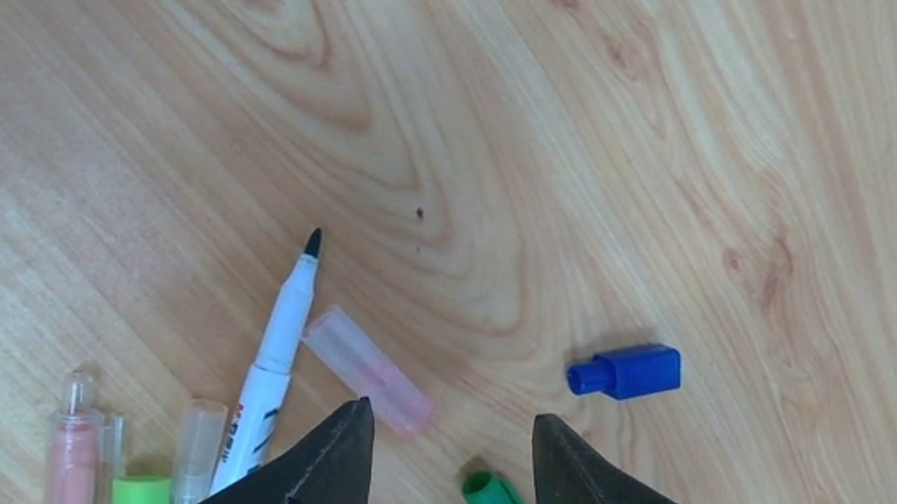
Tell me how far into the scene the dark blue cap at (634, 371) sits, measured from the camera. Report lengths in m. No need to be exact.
0.19 meters

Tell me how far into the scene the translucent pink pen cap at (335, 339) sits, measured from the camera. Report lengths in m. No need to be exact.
0.16 meters

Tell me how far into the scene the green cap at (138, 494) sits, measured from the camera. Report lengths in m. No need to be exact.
0.15 meters

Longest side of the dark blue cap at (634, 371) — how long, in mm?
35 millimeters

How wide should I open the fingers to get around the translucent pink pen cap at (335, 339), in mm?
12 millimeters

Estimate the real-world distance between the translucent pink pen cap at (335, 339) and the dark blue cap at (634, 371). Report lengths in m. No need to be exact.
0.09 meters

